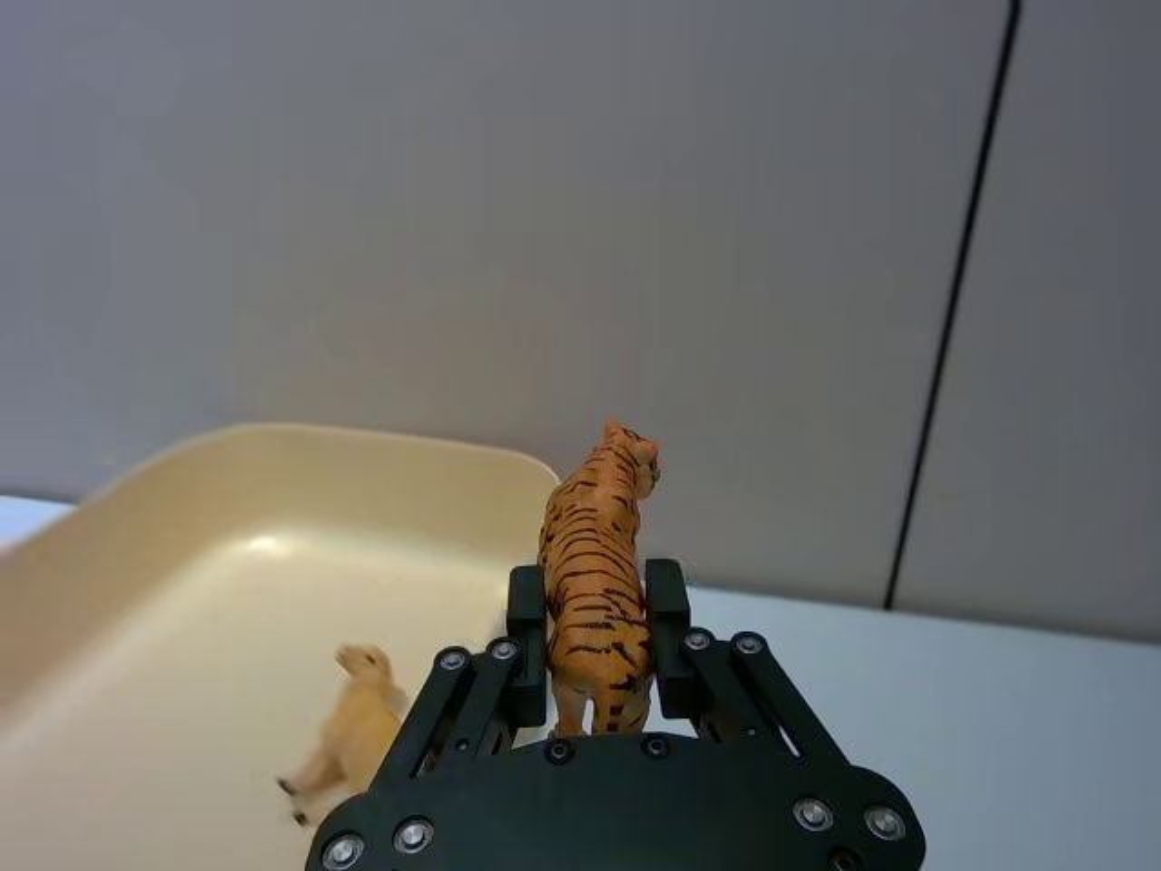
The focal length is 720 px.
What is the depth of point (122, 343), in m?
0.440
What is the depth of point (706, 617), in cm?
38.1
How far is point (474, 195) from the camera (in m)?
0.328
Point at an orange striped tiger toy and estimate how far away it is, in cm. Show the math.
Pixel: (595, 554)
Endpoints: (542, 577), (640, 580)
Size in the image = √((640 - 542)² + (580 - 577)²) = 98 px
Actual size ≈ 2.3 cm
Depth = focal length × actual size / size in the image = 720 × 2.3 / 98 = 16.9 cm
